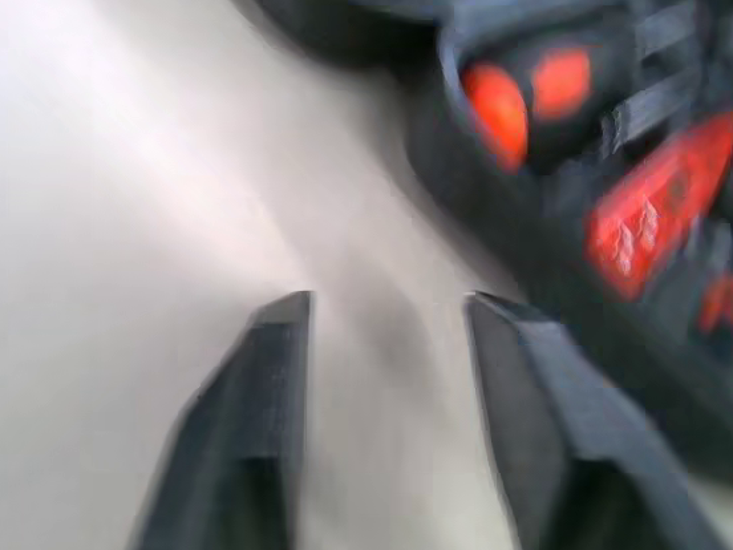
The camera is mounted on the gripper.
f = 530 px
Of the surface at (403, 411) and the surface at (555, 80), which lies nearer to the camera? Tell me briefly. The surface at (403, 411), by the look of it.
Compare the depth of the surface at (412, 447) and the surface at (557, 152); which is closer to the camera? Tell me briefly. the surface at (412, 447)
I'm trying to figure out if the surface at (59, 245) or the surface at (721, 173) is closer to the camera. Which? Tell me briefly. The surface at (59, 245) is closest.
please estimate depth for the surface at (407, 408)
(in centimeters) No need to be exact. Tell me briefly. I'd estimate 11 cm.
